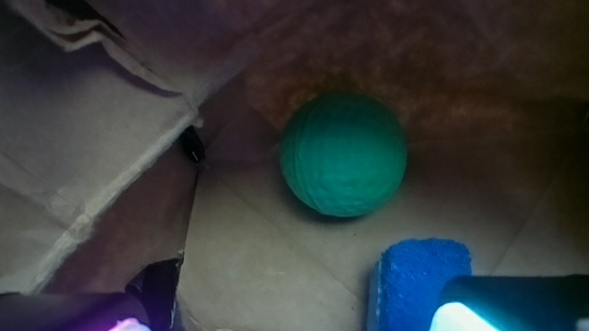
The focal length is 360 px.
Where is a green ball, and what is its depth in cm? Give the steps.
Position in the image: (343, 153)
Opposite edges: (279, 155), (407, 155)
Size in the image = 407 − 279 = 128 px
Real size ≈ 3.9 cm
Distance = focal length × real size ÷ size in the image = 360 × 3.9 ÷ 128 = 11.0 cm
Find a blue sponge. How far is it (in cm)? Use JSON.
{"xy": [411, 323], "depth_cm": 8.4}
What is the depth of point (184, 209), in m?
0.132
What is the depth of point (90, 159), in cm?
7.3
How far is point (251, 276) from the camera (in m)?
0.118
